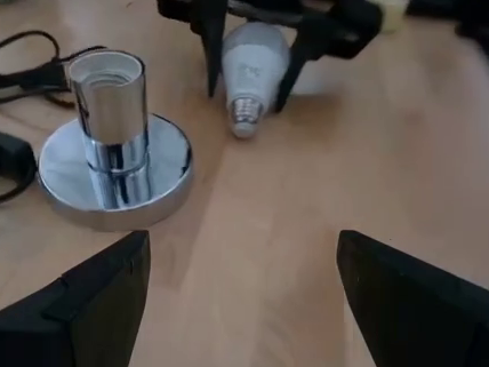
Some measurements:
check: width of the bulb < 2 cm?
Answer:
Nope
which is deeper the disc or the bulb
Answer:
The bulb
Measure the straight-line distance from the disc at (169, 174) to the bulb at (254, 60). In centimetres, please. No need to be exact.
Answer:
About 12 cm
